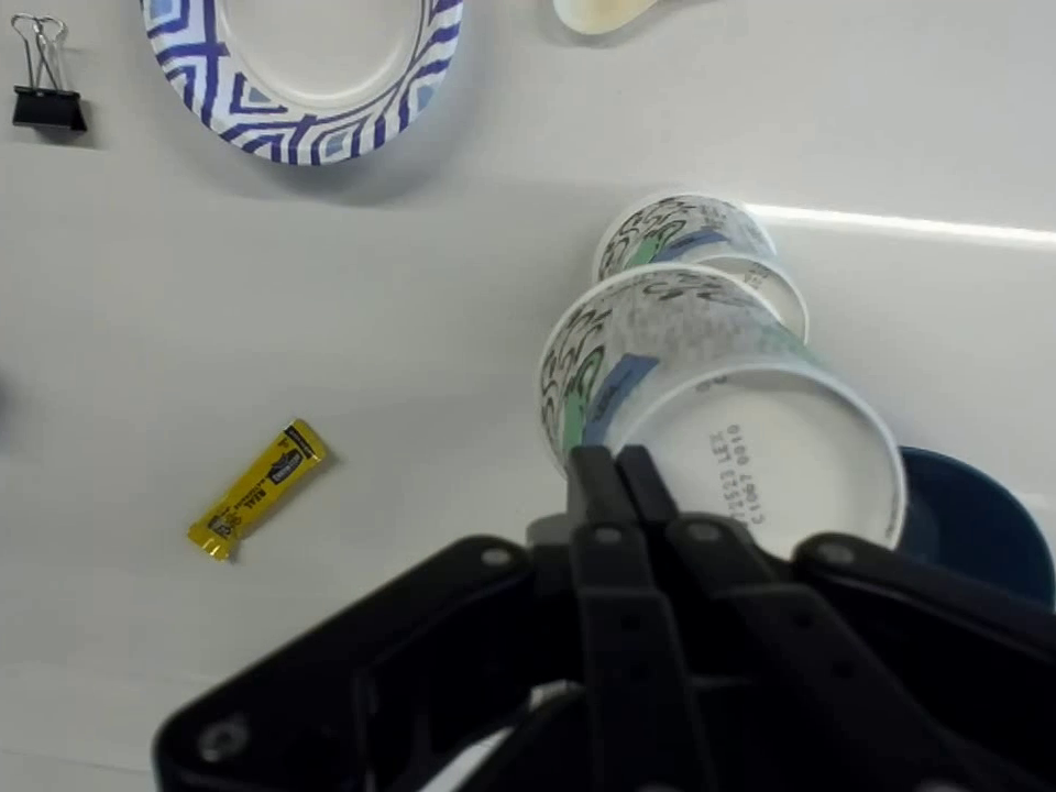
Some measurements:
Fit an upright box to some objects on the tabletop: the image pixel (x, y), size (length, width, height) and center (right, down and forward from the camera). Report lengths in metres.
black binder clip: [45, 102]; [0.059, 0.034, 0.016]; [-0.250, -0.168, 0.403] m

